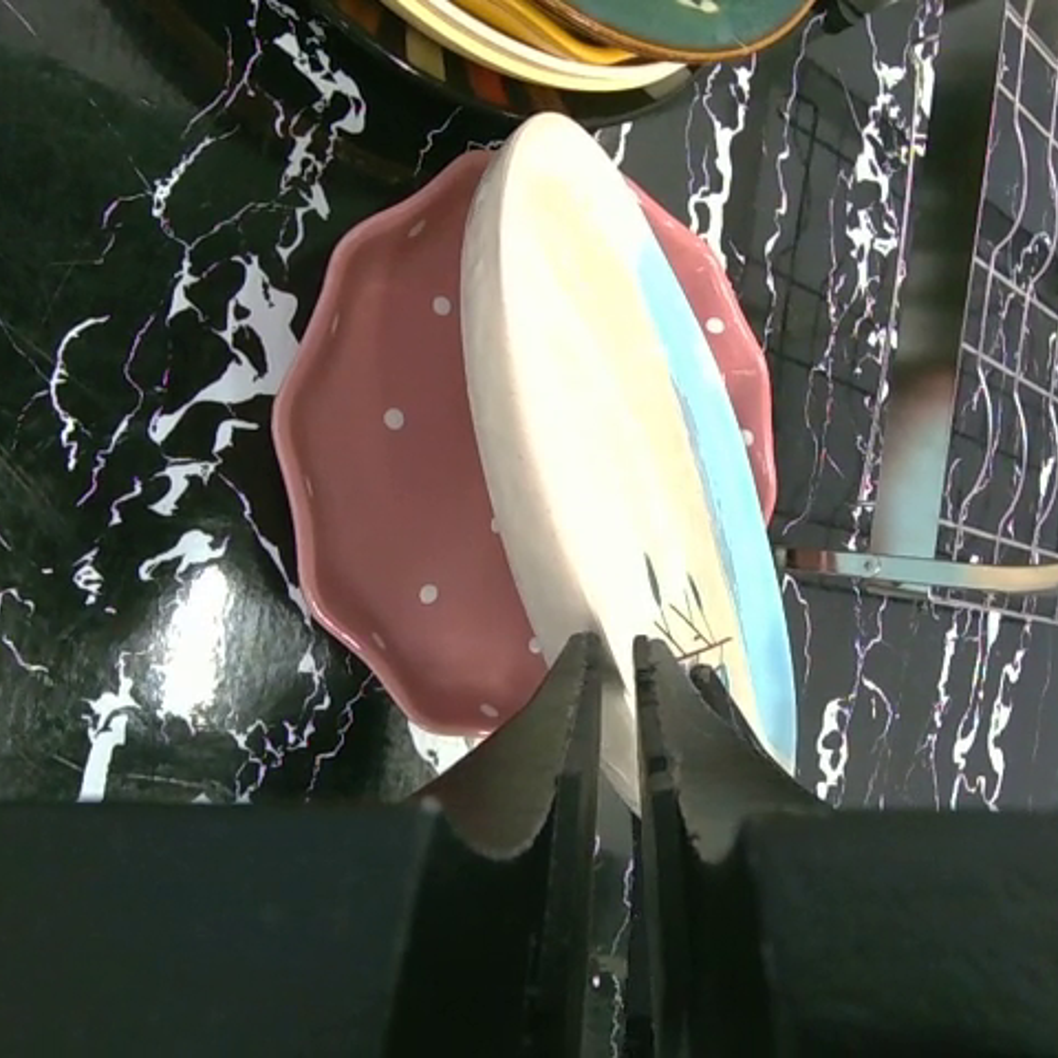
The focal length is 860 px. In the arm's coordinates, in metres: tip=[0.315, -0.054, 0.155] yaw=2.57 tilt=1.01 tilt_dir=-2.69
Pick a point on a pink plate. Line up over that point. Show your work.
Pink plate: pixel (404, 571)
Going straight down, the gripper lands at: (342, 582)
Gap right in the picture: about 0.022 m
Gap up in the picture: about 0.001 m
Picture right, in the arm's axes = (cos(yaw), sin(yaw)) = (cos(2.57), sin(2.57)) = (-0.841, 0.541)
Picture up, in the arm's axes = (-sin(yaw), cos(yaw)) = (-0.541, -0.841)
Move = gap right * picture right + gap up * picture up = 0.022 * (-0.841, 0.541) + 0.001 * (-0.541, -0.841) = (-0.019, 0.011) m
Goal = tip + move = (0.315, -0.054) + (-0.019, 0.011) = (0.296, -0.043) m
Length of the move = sqrt((-0.019)^2 + 0.011^2) = 0.022 m
Lined up to begin with (within 0.02 m)? 0.022 >= 0.02, so no
